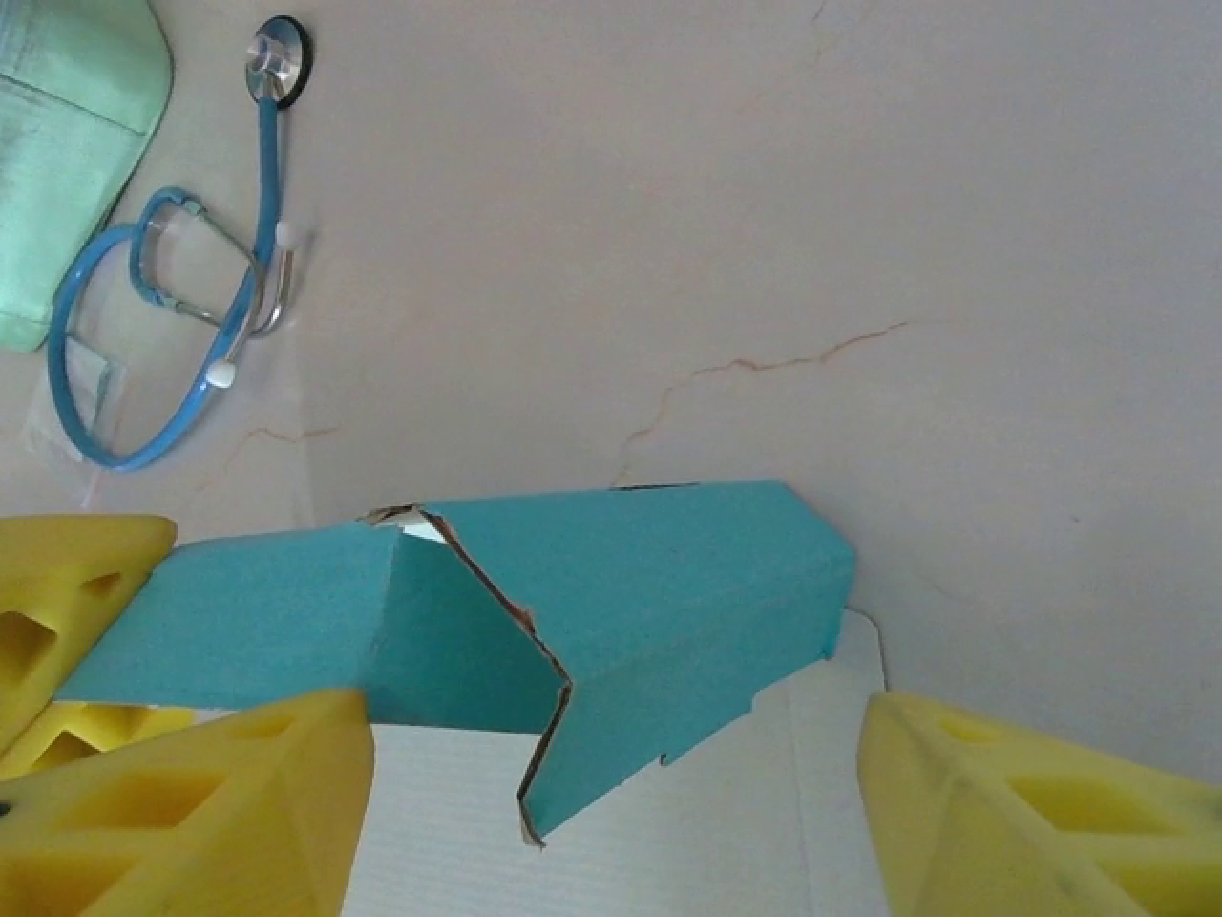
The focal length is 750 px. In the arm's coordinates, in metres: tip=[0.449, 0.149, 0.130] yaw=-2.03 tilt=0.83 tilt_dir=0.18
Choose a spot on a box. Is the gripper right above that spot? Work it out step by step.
Box: pixel (648, 593)
Where the gripper would land: (618, 726)
Error right in the image ≈ -0.006 m, ignoring height (the point only appears right of the landing spot because of the viewpoint)
Error up in the image ≈ 0.016 m
Image right, in the arm's axes = (cos(yaw), sin(yaw)) = (cos(-2.03), sin(-2.03)) = (-0.443, -0.896)
Image up, in the arm's axes = (-sin(yaw), cos(yaw)) = (0.896, -0.443)
Move = error right × image right + error up × image up = -0.006 × (-0.443, -0.896) + 0.016 × (0.896, -0.443) = (0.017, -0.002) m
Target = tip + move = (0.449, 0.149) + (0.017, -0.002) = (0.466, 0.147) m
Length of the move = √(0.017² + (-0.002)²) = 0.017 m
Lined up (within 0.02 m)? 0.017 < 0.02, so yes
